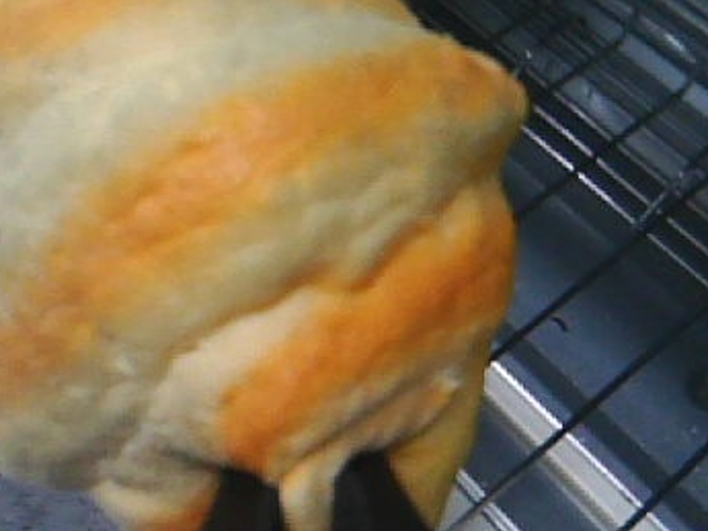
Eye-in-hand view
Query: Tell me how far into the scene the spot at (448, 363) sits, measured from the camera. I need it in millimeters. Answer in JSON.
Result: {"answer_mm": 123}
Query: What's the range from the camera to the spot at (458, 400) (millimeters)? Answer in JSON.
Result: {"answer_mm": 127}
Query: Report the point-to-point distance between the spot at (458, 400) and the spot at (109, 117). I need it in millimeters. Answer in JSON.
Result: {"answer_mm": 55}
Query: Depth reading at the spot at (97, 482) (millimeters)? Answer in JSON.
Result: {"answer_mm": 116}
